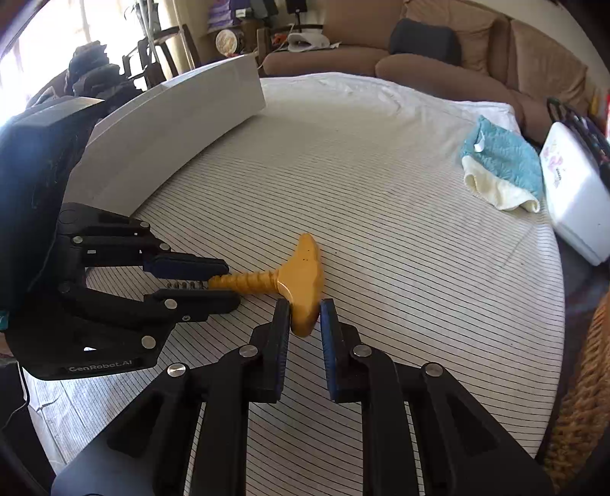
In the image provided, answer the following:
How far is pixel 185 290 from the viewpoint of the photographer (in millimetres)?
123

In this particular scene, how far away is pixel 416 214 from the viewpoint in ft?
0.60

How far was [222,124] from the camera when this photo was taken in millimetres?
284

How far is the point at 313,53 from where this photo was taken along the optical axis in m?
0.83

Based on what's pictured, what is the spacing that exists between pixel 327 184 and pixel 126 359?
0.21 metres

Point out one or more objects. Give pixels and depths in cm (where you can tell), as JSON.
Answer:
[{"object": "brown upholstered sofa", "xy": [439, 65]}, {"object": "white box", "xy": [172, 130], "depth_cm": 22.1}]

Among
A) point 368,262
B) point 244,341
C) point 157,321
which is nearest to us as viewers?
point 157,321

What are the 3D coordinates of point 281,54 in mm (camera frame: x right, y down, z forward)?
(-106, -978, 895)

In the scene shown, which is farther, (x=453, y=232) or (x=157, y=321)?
(x=453, y=232)

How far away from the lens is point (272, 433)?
10.1cm

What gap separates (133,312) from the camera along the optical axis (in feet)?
0.29

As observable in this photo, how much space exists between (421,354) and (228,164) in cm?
27.2

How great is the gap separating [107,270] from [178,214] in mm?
104

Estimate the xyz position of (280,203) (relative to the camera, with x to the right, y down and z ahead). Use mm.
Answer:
(-20, -39, 209)

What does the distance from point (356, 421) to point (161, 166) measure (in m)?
0.30

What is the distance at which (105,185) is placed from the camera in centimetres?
17.4

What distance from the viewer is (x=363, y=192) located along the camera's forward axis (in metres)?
0.20

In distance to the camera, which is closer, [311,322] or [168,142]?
[311,322]
